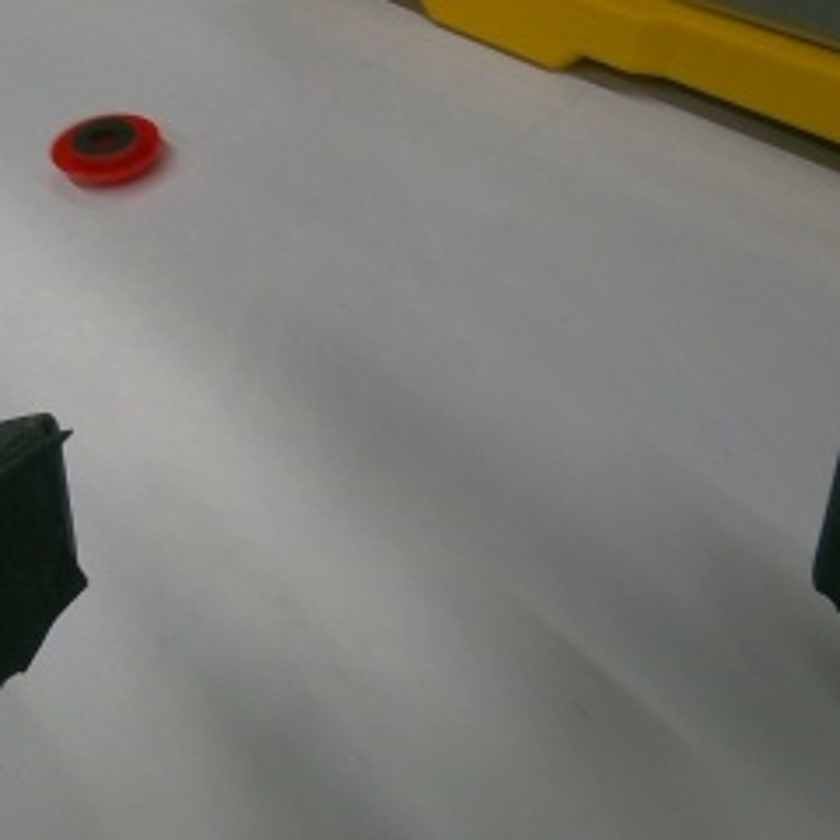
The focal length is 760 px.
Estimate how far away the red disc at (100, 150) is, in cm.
20.3
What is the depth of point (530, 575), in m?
0.13
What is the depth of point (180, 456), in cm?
14.8
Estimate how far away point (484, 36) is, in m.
0.24
